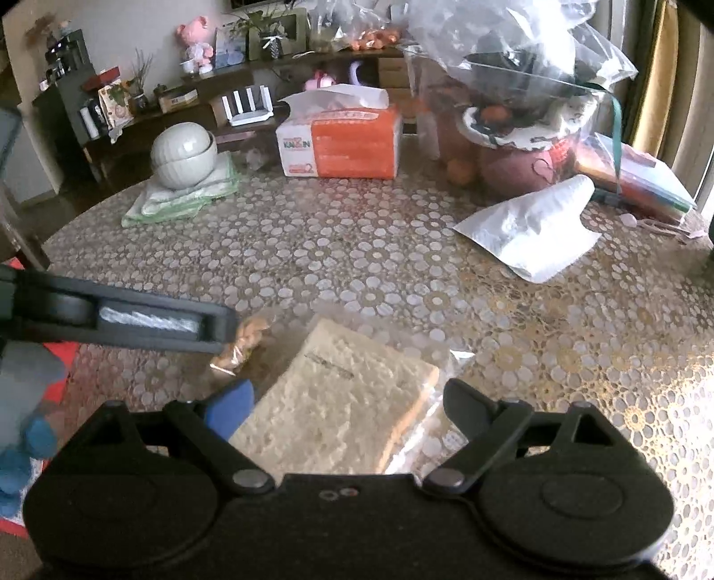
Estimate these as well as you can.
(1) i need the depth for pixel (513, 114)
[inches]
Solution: 10.1 in
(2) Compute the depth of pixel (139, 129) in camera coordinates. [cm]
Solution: 148.6 cm
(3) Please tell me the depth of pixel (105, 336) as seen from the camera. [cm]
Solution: 8.9 cm
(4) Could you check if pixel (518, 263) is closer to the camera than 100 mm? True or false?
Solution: false
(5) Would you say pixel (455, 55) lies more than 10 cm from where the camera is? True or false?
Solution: true
